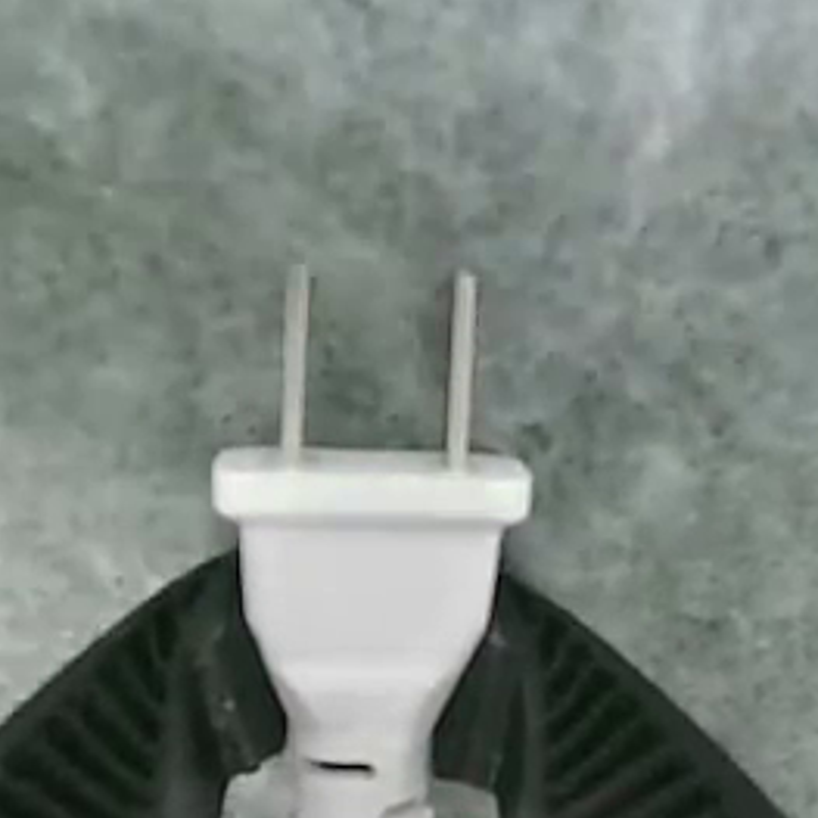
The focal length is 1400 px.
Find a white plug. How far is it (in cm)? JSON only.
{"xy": [368, 545], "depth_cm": 10.6}
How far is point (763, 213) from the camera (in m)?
0.113
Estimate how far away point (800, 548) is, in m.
0.121
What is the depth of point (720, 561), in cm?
12.1
